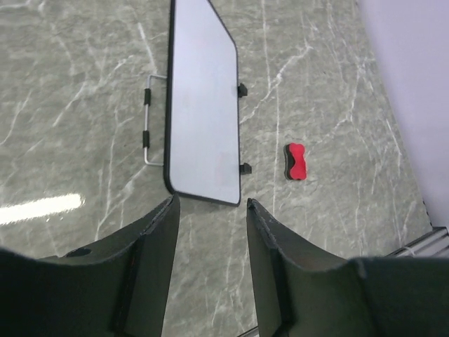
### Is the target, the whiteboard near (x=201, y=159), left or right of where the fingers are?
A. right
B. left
B

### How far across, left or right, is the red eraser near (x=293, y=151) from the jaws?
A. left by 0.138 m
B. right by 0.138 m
B

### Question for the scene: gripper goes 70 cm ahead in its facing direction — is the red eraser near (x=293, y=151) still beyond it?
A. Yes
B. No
B

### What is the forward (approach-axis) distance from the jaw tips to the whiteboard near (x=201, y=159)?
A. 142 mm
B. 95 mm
A

